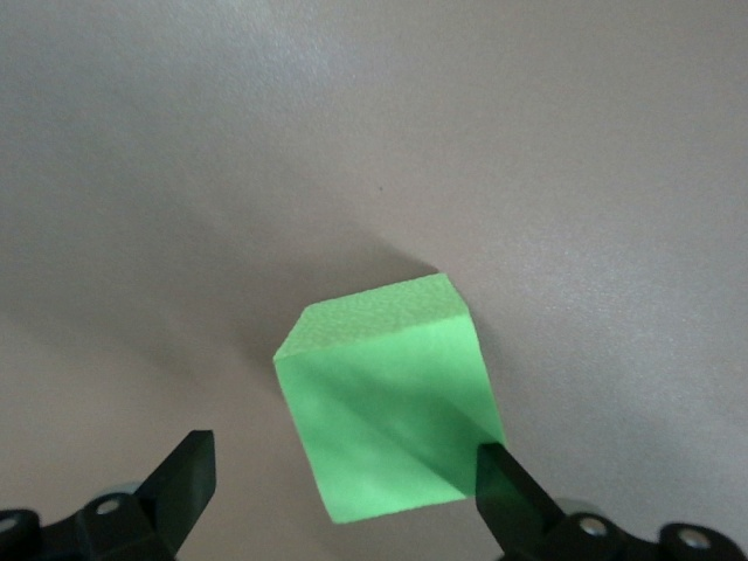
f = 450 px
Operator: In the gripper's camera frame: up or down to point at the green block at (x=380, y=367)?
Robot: up
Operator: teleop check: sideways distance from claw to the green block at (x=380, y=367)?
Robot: right: 1.1 cm
